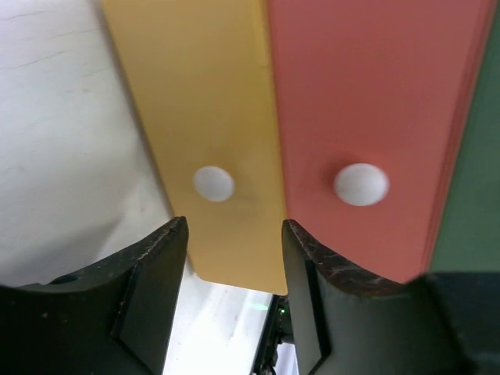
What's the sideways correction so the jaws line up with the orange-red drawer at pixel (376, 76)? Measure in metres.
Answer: right by 0.054
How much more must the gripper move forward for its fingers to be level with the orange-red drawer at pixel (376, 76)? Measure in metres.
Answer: 0.022
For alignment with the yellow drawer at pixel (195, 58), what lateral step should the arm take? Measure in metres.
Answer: left by 0.015
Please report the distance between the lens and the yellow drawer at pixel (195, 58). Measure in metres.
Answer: 0.127
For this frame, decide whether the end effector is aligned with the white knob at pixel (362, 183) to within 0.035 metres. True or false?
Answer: false
